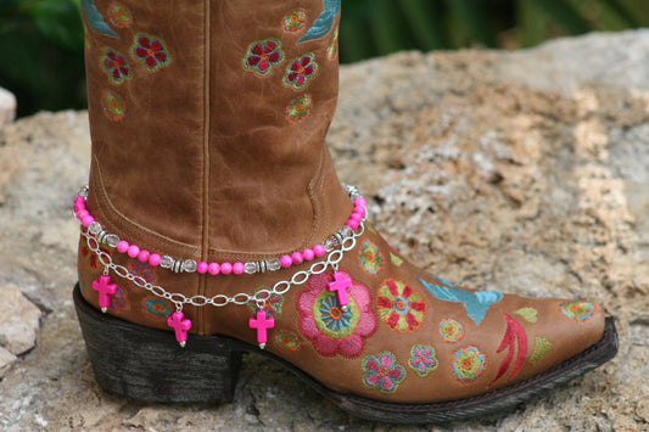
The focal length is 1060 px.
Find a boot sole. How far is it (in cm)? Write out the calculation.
Pixel: (219, 371)
Edges: (88, 353), (606, 360)
Apparent size = √((606 − 88)² + (360 − 353)²) = 518 px
Real size ≈ 29.4 cm
Distance = focal length × real size / apparent size = 1060 × 29.4 / 518 = 60.2 cm
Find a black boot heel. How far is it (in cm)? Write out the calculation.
Pixel: (156, 360)
Edges: (83, 336), (234, 385)
Apparent size = √((234 − 83)² + (385 − 336)²) = 159 px
Real size ≈ 9.0 cm
Distance = focal length × real size / apparent size = 1060 × 9.0 / 159 = 60.0 cm
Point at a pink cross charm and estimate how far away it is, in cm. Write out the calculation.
Pixel: (262, 326)
Edges: (261, 310), (262, 348)
Apparent size = √((262 − 261)² + (348 − 310)²) = 38 px
Real size ≈ 2.1 cm
Distance = focal length × real size / apparent size = 1060 × 2.1 / 38 = 58.6 cm
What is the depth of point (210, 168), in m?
0.551
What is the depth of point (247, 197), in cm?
56.1
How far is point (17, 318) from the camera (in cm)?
67.8
